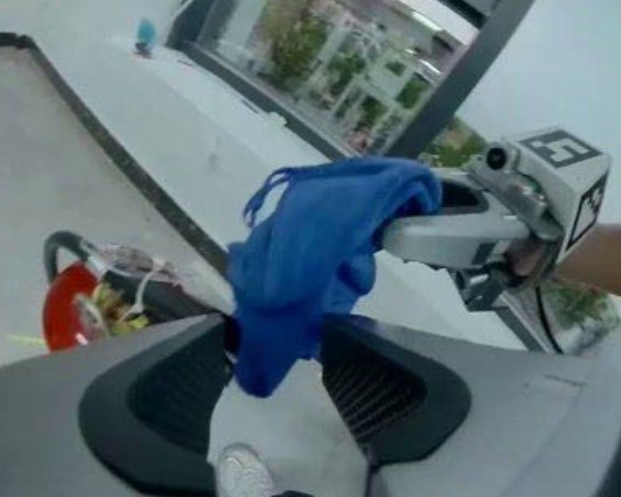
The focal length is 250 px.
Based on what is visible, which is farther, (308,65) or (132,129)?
(308,65)

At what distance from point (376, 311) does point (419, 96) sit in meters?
0.618

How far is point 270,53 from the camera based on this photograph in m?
0.692

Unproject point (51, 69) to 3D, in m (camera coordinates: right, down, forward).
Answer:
(-1.201, -0.786, 0.577)

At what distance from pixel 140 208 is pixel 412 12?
1.048m

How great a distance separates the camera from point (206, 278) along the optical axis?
69.5cm

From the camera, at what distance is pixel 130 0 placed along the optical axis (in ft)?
1.291

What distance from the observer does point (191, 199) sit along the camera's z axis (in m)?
0.635

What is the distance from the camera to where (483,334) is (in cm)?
64.4

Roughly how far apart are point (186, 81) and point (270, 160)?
38.4cm

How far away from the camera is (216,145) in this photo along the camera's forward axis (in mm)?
530

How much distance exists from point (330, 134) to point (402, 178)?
0.717 m

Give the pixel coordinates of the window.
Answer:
(386, 27)

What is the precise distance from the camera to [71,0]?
0.385 m

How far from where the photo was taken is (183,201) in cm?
64.7

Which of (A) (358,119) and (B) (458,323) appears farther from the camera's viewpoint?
(A) (358,119)

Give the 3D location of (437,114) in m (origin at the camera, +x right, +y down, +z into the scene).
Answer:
(0.349, -0.336, 0.573)
